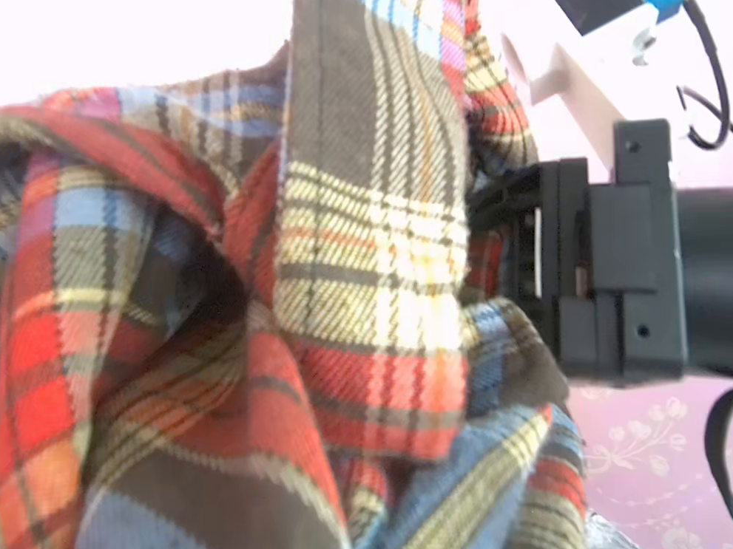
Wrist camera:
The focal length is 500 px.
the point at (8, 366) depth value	65 millimetres
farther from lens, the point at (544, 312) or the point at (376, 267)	The point at (544, 312)
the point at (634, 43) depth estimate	171 millimetres
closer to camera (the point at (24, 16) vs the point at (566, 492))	The point at (566, 492)
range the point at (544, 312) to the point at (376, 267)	97 millimetres
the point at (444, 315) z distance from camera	64 millimetres
